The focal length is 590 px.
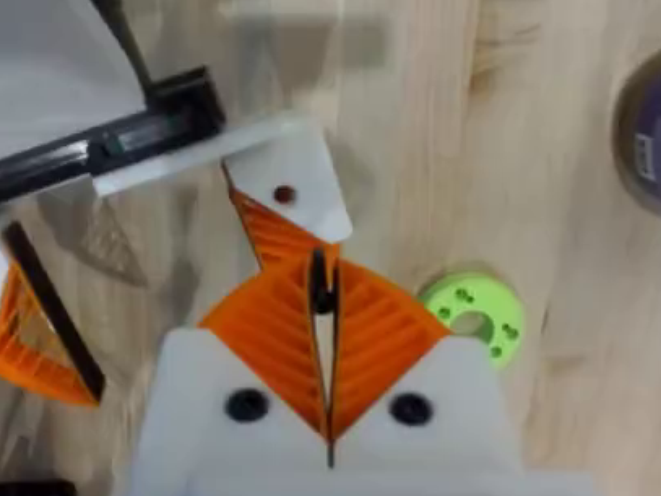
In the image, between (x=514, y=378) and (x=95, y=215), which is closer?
(x=95, y=215)

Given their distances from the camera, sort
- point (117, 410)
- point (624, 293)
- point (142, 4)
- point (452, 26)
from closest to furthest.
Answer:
point (142, 4), point (452, 26), point (117, 410), point (624, 293)

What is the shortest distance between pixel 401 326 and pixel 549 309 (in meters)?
0.359

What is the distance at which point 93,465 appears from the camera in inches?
18.54

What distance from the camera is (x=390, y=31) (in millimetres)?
397

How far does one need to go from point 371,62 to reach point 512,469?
328 millimetres

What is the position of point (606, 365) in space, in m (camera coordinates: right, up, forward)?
(0.237, -0.101, 0.516)

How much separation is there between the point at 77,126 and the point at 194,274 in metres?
0.242

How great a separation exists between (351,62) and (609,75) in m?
0.189

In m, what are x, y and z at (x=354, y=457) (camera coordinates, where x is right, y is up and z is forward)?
(0.005, -0.044, 0.123)

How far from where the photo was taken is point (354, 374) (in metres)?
0.151

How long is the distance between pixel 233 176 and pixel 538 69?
11.15 inches

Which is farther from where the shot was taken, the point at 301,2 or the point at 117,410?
the point at 117,410

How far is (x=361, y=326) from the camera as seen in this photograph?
0.552 ft

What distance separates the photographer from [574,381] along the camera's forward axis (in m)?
0.517

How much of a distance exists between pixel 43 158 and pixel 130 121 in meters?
0.034

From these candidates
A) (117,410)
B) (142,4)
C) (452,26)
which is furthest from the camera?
(117,410)

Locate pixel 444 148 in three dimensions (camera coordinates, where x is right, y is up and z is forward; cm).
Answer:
(8.1, 7.1, 43.0)

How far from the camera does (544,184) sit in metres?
0.452

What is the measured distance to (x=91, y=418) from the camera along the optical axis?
17.99 inches

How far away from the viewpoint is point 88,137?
0.205 metres

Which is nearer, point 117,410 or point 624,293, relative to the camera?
point 117,410

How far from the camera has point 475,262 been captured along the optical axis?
0.464 m
